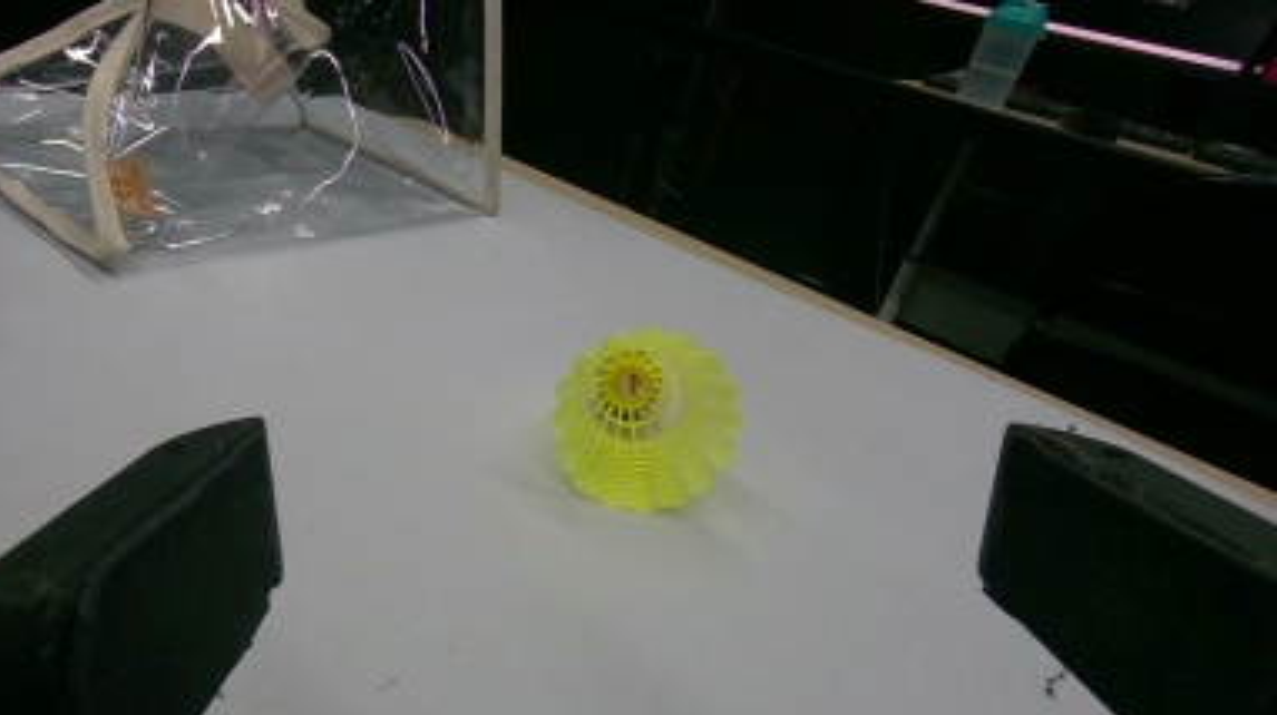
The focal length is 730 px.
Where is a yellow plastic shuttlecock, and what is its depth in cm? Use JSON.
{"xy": [643, 415], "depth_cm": 26.9}
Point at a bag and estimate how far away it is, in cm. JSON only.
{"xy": [192, 125], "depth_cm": 41.9}
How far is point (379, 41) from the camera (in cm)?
49.6
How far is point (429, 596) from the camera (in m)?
0.21
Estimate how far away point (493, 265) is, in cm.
41.8
